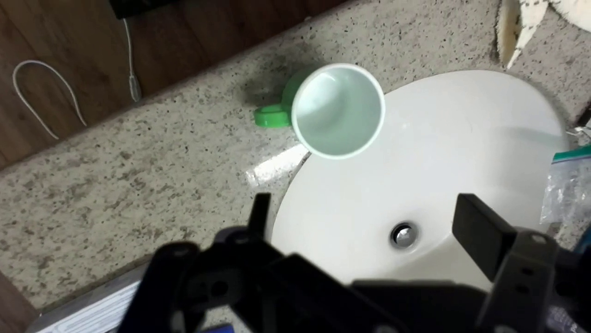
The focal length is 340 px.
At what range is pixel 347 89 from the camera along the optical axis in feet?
1.101

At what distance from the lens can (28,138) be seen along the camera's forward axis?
1.047 metres

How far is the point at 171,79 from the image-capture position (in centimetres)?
106.4

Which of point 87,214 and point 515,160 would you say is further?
point 515,160

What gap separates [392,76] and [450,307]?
31.7 centimetres

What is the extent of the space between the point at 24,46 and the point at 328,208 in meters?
1.025

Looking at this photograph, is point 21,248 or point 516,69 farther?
point 516,69

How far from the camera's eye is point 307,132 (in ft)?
1.124

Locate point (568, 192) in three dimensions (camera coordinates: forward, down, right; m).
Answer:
(0.457, 0.034, 0.364)

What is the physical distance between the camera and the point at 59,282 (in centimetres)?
34.5

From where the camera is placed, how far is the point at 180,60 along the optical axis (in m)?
1.053

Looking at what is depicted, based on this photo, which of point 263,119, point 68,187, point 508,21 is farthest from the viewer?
point 508,21

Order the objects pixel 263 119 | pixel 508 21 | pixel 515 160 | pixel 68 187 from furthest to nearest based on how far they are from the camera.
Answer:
pixel 515 160 > pixel 508 21 > pixel 68 187 > pixel 263 119

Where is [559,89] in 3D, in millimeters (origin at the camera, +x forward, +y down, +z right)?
(412, -94, 318)

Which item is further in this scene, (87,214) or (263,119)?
(87,214)

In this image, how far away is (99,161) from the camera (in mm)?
321

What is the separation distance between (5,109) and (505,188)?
130.8cm

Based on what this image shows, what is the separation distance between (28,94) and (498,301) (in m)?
1.280

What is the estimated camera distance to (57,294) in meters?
0.348

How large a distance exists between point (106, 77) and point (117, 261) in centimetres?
86.7

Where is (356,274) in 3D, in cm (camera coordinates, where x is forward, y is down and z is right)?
(56.0, 17.7, 9.6)

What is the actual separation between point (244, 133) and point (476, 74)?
0.898 feet

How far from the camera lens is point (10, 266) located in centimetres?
33.2
